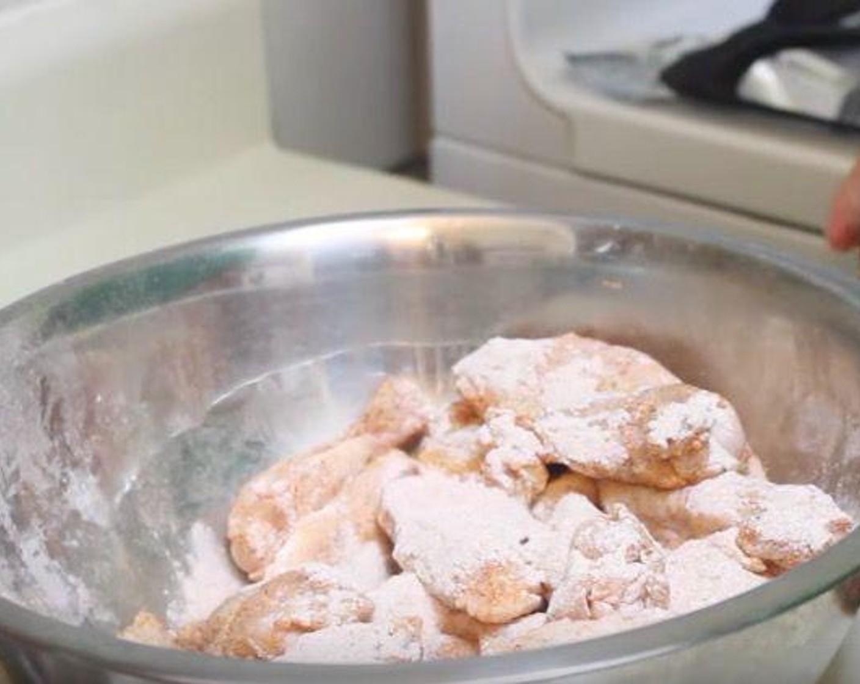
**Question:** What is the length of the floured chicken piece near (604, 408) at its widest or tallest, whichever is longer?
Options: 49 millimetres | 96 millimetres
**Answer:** 96 millimetres

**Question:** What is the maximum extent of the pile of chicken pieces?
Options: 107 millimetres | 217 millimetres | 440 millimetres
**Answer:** 217 millimetres

